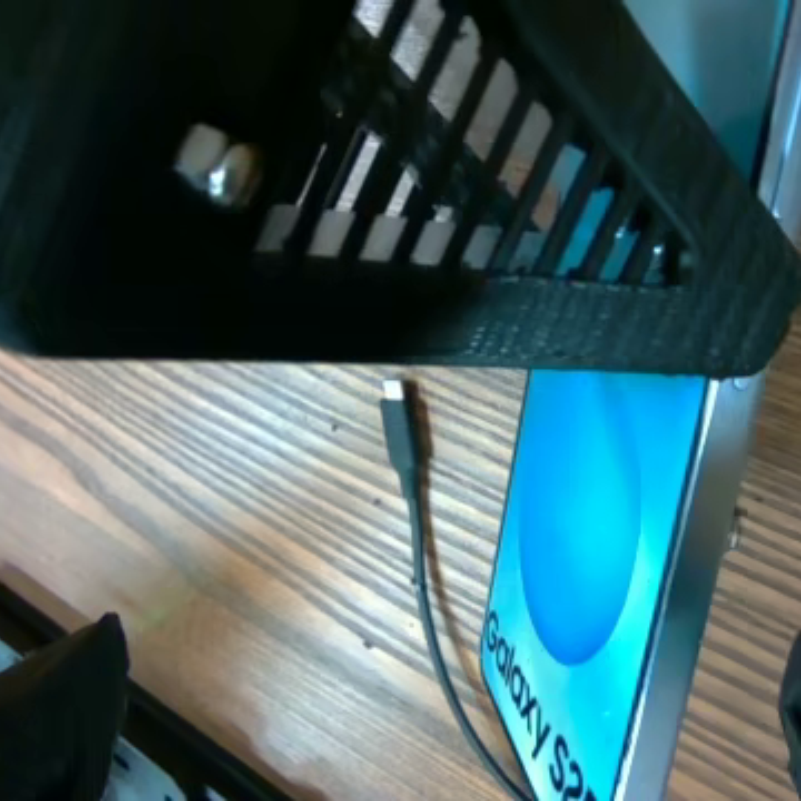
How far does the TCP still need to travel forward to reach the level of the phone @ (x=624, y=434) (cm)? Number only. Answer: 2.1
Where is the phone @ (x=624, y=434) left-right relative to the gripper fingers, and how far (cm)? Number only. Positive means right. Answer: +2.4
Teleop check: in the wrist view, should I jog up or down to line up with the phone @ (x=624, y=434), and how far (cm)? Number only. Count down as positive. Answer: -2.3
